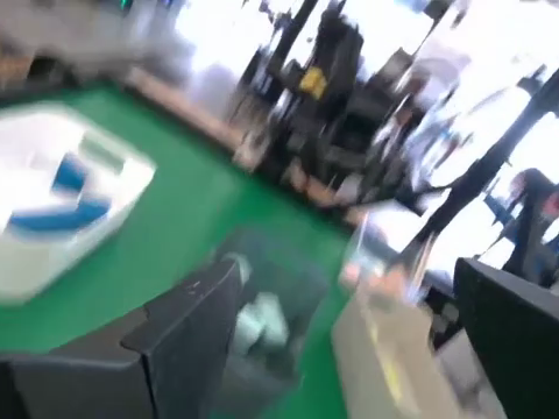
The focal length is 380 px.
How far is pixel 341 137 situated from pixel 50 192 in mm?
364

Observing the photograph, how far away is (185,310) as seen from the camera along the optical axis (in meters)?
0.07

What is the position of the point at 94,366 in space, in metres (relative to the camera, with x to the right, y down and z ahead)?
(-0.023, 0.020, 0.049)

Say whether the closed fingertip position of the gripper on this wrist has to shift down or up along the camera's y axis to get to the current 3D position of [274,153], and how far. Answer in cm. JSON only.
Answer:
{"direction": "up", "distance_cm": 13.8}

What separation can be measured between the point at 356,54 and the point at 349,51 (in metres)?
0.01

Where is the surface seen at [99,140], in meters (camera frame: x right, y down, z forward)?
(-0.208, -0.080, 0.457)

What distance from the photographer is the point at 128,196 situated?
0.42 meters

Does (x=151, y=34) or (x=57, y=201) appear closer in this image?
(x=57, y=201)

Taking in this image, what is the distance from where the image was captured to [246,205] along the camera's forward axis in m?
0.66

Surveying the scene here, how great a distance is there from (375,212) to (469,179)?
0.656 ft

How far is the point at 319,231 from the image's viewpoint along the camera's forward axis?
0.74 m

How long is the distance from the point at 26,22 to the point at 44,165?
115.93 inches

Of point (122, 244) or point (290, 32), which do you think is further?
point (290, 32)

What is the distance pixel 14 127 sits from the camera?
41.0 cm

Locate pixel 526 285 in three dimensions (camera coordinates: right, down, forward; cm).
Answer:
(5.6, 1.7, 8.0)

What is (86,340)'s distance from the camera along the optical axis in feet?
0.21

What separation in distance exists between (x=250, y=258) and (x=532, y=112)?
1.921 ft

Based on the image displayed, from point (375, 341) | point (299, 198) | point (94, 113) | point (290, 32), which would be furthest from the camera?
point (290, 32)

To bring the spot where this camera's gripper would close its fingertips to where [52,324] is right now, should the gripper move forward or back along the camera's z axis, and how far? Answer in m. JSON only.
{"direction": "forward", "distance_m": 0.220}

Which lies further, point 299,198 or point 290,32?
point 290,32

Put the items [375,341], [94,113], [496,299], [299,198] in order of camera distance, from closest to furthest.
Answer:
[496,299] → [375,341] → [94,113] → [299,198]

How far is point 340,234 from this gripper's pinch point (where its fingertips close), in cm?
68.0

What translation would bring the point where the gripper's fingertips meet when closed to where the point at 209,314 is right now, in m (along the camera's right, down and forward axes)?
(-0.035, 0.003, -0.025)

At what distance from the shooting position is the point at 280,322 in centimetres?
44.8

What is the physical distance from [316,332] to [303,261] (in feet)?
0.34

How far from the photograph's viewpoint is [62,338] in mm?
322

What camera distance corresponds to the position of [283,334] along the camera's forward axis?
437mm
